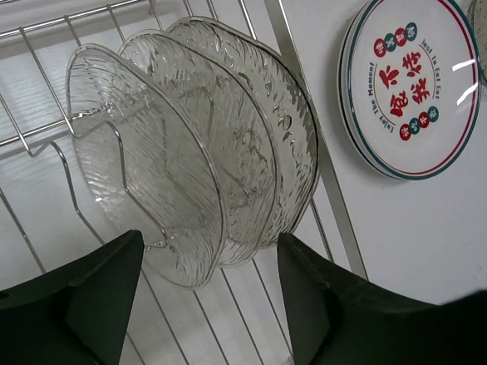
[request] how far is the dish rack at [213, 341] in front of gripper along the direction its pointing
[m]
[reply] 0.012 m from the fingertips.
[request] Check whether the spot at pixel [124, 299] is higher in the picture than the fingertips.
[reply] No.
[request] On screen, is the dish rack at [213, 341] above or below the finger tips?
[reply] In the image, the dish rack at [213, 341] is below the finger tips.
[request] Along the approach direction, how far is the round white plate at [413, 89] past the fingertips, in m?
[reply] 0.243 m.
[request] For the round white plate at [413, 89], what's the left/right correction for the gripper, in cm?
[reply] Roughly 21.8 cm to the right.
